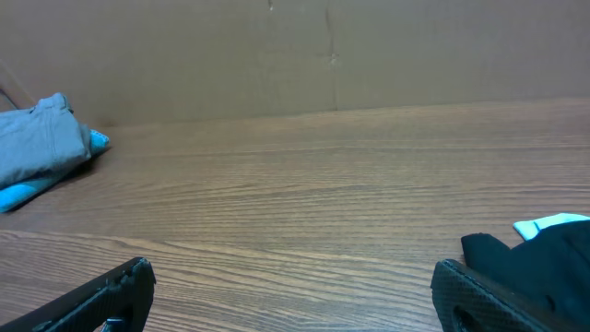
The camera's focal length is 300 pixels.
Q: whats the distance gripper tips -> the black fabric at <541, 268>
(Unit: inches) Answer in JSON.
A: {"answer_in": 10.1}
